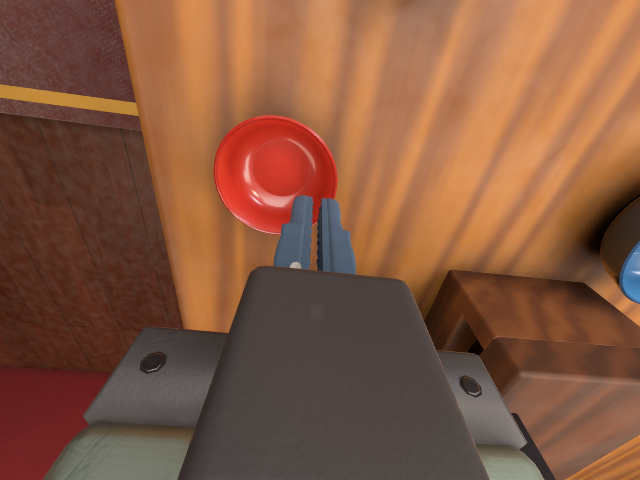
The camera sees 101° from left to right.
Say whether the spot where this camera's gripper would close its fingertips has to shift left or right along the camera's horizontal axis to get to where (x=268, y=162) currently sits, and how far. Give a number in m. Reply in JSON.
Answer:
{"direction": "left", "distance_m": 0.039}

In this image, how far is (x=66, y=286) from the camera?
4.369 ft

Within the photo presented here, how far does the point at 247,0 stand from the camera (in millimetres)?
171

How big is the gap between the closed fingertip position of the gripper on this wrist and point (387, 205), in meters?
0.105

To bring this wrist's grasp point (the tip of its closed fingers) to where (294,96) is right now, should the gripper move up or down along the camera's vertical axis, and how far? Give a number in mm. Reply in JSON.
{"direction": "up", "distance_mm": 88}

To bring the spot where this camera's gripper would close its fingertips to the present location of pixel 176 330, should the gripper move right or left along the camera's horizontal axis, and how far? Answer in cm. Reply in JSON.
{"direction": "left", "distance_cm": 3.0}

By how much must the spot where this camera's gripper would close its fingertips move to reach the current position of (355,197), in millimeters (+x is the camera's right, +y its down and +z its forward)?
(35, -20, 76)

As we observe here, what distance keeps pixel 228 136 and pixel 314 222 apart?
86mm

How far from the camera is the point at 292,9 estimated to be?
17.4 cm

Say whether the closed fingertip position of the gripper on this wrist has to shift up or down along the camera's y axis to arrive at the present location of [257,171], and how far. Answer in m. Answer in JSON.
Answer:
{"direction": "up", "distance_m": 0.038}

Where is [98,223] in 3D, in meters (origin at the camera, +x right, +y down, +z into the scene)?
(-0.950, -0.071, 1.145)

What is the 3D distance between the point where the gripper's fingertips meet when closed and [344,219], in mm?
92

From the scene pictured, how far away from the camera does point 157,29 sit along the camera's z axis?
0.585 feet

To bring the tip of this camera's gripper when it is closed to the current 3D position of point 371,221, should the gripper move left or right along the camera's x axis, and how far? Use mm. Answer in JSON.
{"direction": "right", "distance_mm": 52}

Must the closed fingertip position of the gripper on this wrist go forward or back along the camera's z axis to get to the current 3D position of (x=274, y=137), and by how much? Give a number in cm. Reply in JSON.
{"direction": "forward", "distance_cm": 4.0}

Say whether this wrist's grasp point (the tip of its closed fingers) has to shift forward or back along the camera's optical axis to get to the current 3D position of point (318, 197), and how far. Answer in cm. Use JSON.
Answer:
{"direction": "forward", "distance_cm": 5.5}

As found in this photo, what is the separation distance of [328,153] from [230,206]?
3.36 inches

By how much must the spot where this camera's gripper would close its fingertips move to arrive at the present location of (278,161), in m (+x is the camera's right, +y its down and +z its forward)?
(-0.031, -0.045, 0.051)

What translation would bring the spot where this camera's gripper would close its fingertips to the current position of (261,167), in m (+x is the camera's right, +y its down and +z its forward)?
(-0.046, -0.041, 0.054)

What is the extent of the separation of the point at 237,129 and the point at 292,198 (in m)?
0.075
